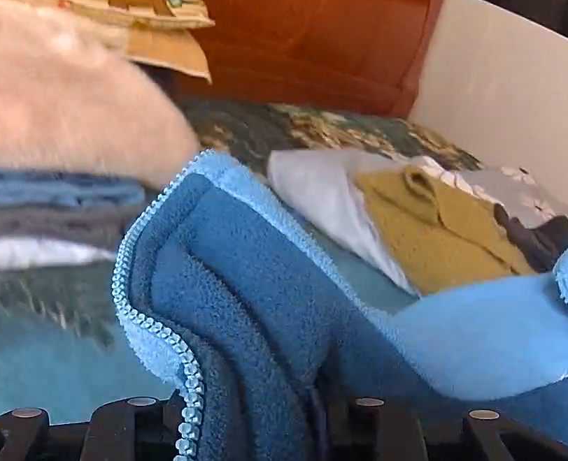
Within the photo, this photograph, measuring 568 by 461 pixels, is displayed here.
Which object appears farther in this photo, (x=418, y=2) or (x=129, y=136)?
(x=418, y=2)

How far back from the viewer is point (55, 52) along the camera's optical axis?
0.440 metres

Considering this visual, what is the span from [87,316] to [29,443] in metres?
0.288

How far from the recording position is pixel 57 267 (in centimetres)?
38.2

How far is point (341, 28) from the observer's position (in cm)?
123.9

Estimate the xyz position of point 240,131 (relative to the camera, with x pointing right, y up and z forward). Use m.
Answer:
(-0.073, 0.172, 0.897)

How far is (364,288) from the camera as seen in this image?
22.15 inches

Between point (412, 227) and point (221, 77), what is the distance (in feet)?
2.014

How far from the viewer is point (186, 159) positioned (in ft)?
1.367

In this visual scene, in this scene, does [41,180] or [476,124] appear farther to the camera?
[476,124]

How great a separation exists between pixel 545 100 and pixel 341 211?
1429 millimetres

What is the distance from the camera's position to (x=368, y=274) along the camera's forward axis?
0.592m

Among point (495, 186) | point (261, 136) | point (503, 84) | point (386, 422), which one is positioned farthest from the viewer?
point (503, 84)

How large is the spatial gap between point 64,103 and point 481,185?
1.031 meters

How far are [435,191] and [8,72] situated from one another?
0.429 meters

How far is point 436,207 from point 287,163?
0.216 m

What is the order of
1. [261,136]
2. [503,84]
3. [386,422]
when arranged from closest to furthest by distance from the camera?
1. [386,422]
2. [261,136]
3. [503,84]

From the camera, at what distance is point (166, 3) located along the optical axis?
1.904ft

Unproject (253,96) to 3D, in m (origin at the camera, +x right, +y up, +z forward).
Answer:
(-0.065, 0.296, 1.127)

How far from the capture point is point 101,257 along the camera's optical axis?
16.10 inches

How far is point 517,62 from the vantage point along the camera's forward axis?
5.608 feet

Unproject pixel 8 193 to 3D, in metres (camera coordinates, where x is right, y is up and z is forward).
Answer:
(-0.193, 0.029, 0.332)

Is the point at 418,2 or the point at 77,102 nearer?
the point at 77,102
